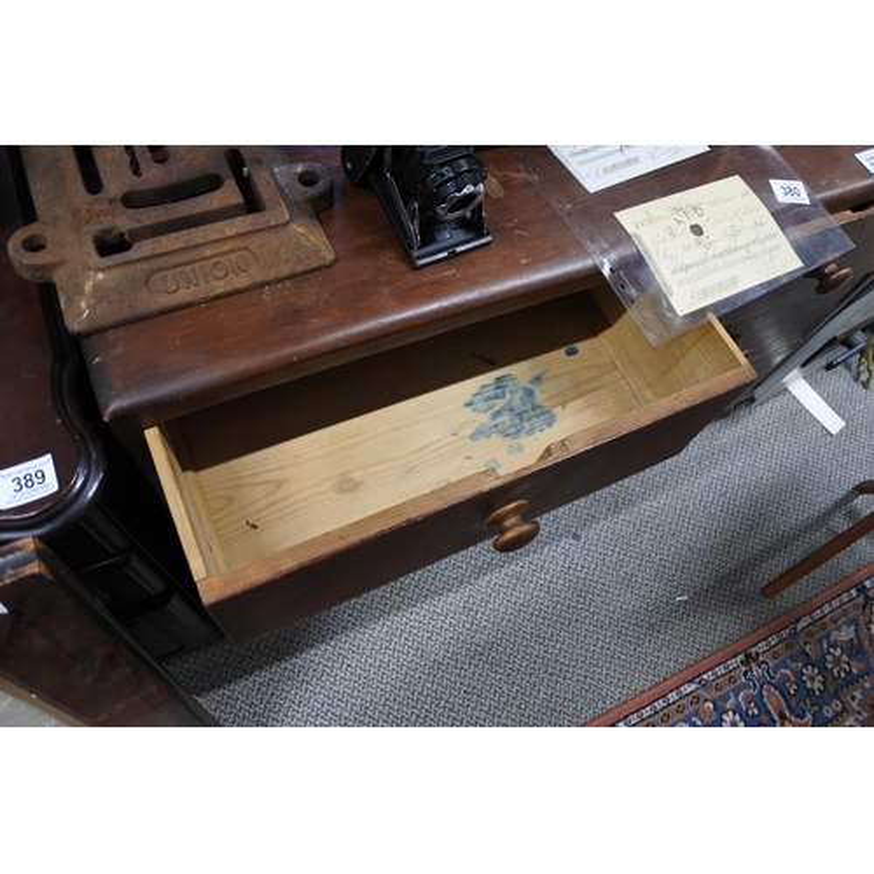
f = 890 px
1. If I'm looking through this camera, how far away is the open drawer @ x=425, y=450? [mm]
The depth is 794 mm.
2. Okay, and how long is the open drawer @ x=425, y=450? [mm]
About 500 mm.
